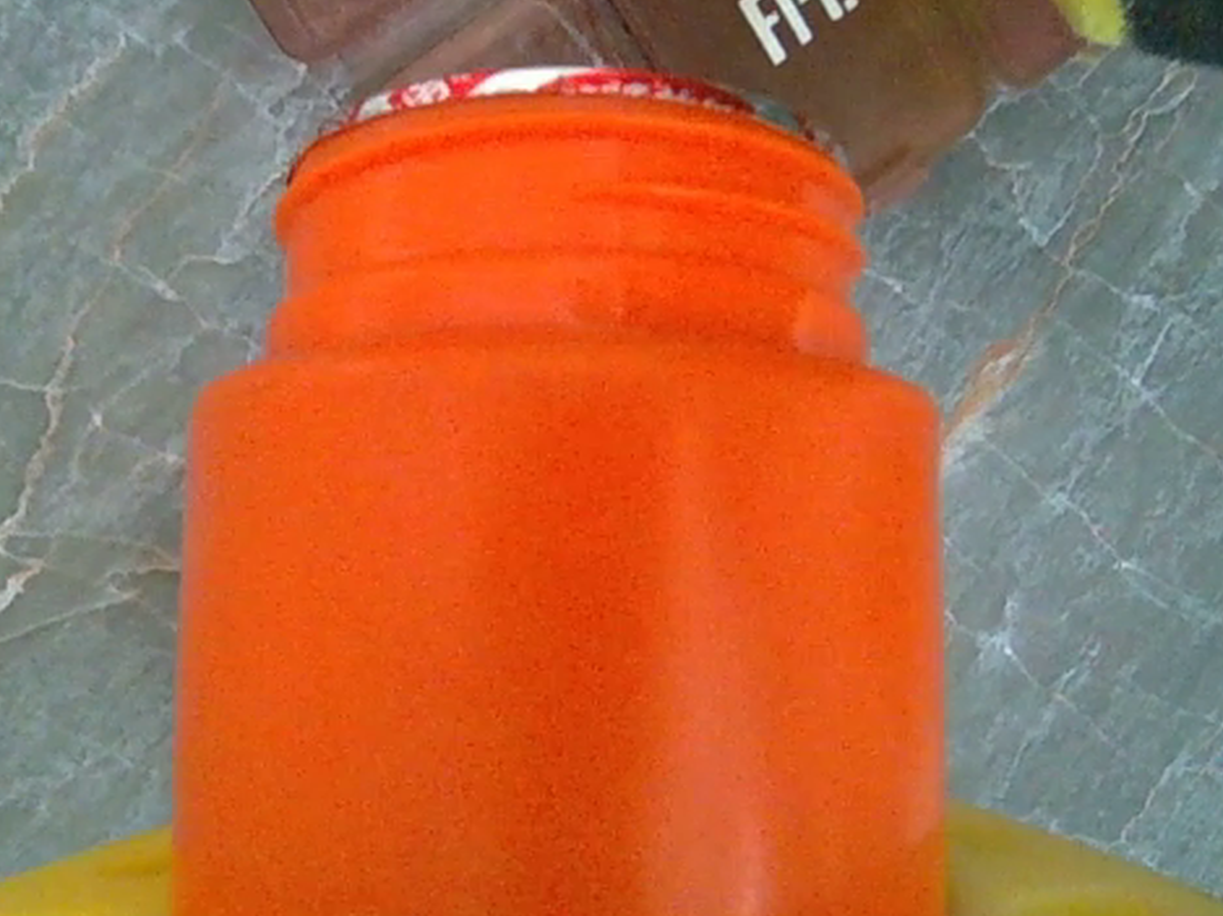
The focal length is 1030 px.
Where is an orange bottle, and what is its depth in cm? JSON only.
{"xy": [559, 778], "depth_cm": 5.5}
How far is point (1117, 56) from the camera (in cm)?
13.0
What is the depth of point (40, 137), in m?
0.110
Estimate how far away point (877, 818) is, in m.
0.060
